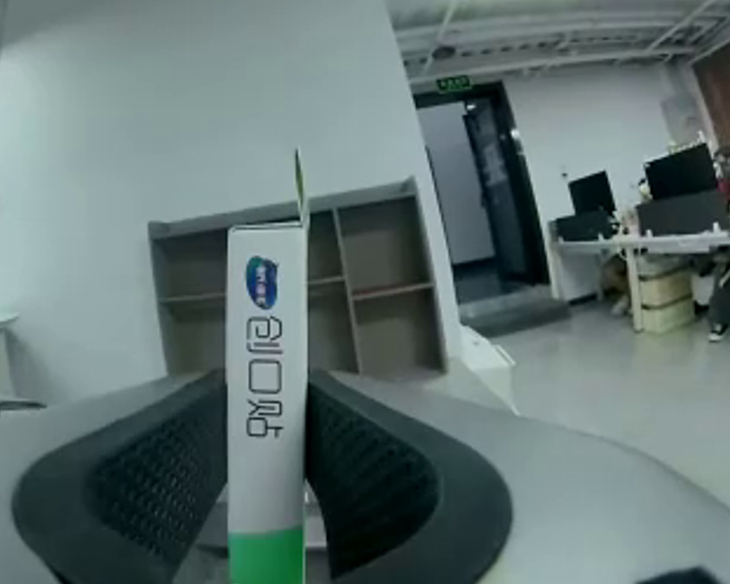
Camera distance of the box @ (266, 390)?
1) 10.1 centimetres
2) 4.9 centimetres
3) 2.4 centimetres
1
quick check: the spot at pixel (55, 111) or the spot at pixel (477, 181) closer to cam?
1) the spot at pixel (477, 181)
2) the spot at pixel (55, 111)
2
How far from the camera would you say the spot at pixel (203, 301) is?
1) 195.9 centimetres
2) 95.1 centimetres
2
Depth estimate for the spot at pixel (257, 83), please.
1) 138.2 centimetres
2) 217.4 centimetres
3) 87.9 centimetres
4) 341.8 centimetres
3
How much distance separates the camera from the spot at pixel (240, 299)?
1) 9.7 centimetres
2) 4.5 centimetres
1
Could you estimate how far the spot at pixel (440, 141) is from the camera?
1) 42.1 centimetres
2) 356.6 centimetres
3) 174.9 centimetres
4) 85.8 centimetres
2
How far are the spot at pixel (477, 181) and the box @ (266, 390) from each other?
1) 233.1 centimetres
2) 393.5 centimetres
2
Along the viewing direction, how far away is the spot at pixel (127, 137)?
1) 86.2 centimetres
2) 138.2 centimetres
1
